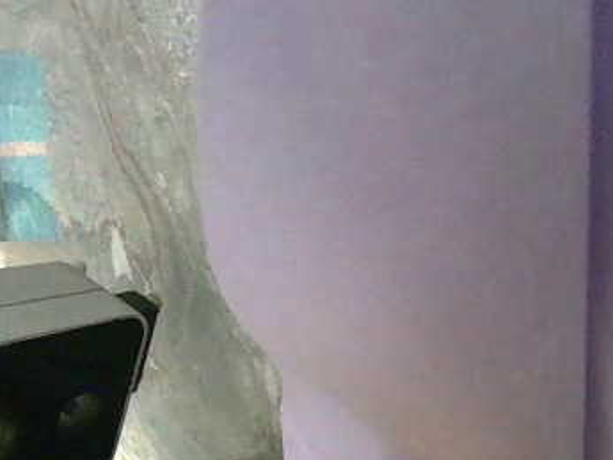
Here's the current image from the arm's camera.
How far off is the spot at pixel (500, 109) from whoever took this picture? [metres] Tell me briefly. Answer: The spot at pixel (500, 109) is at a depth of 0.066m.
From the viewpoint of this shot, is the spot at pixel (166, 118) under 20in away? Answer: yep
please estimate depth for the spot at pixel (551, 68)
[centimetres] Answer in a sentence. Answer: The distance between the lens and the spot at pixel (551, 68) is 6.1cm.
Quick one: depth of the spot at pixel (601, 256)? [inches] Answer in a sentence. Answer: In this image, the depth of the spot at pixel (601, 256) is roughly 2.4in.
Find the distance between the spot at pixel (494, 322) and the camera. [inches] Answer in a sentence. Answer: The estimated depth of the spot at pixel (494, 322) from the camera is 2.8in.
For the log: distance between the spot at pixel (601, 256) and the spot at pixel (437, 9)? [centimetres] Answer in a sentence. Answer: The actual distance between the spot at pixel (601, 256) and the spot at pixel (437, 9) is close to 3.0cm.
